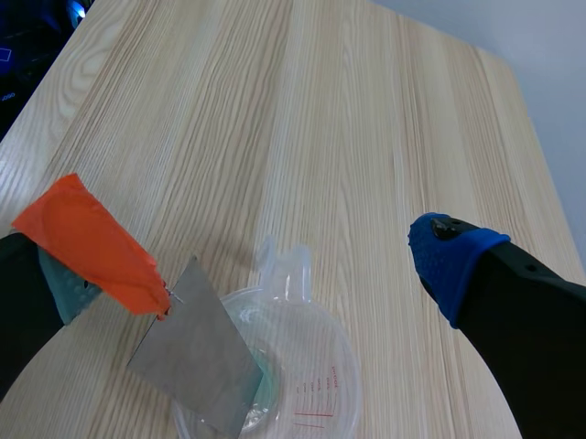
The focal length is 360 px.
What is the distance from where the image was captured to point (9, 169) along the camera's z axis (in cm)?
26.2

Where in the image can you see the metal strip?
(198, 365)

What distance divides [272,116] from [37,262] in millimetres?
315

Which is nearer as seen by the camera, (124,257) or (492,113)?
(124,257)

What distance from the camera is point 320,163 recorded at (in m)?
0.365

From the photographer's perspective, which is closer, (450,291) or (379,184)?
(450,291)

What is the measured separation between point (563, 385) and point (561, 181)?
745 millimetres

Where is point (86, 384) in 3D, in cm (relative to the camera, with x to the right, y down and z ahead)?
(-13.1, 10.3, 21.8)

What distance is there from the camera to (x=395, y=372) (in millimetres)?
288

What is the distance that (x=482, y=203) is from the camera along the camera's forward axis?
1.372 ft

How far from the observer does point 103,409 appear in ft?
0.706

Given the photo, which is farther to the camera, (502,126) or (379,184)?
(502,126)

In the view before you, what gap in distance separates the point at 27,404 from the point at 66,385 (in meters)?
0.020

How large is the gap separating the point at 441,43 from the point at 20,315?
63.5 centimetres

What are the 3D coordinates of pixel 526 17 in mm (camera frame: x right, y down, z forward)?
(360, -316, 557)

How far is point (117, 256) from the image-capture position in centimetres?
7.9

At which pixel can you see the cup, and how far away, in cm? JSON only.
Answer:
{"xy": [342, 365], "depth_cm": 19.6}

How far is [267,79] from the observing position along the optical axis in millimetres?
396

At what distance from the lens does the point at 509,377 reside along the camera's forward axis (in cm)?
7.8
